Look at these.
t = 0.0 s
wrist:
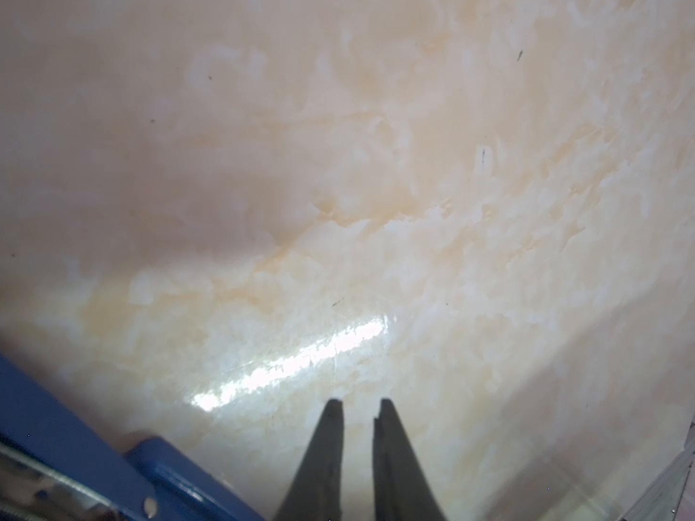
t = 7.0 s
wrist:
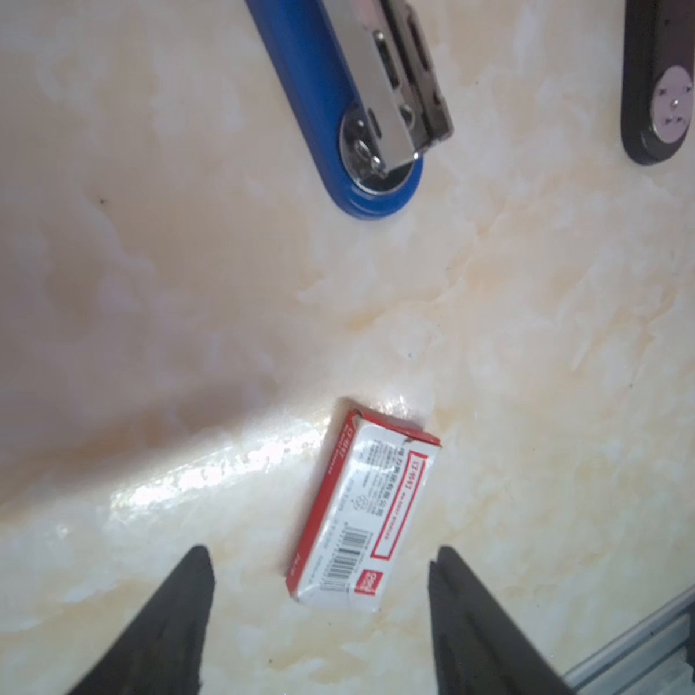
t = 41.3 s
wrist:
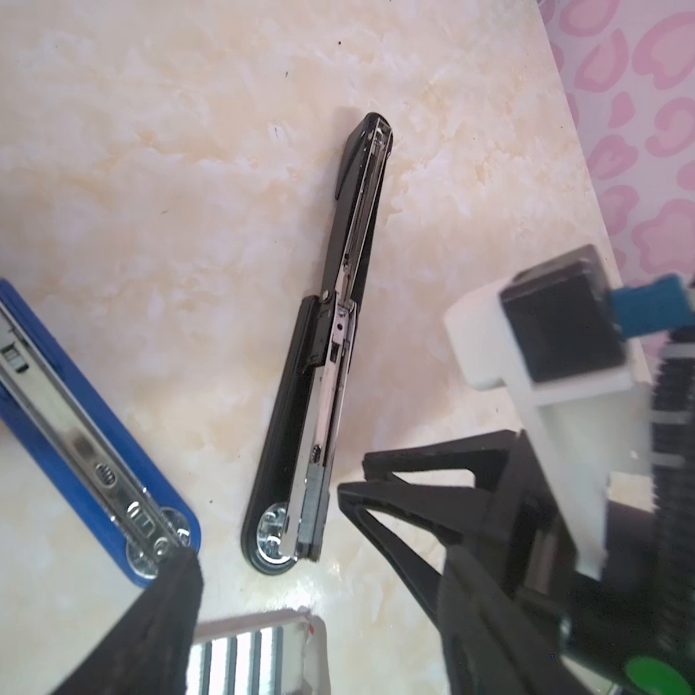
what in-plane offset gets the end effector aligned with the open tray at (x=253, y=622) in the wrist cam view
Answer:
Needs 3.4 cm left and 12.6 cm down to point at the open tray at (x=253, y=622).
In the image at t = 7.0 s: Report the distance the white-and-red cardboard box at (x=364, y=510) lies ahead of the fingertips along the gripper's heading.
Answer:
About 4.5 cm along the axis.
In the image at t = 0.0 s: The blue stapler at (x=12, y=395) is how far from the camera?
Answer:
It's 8.3 cm away.
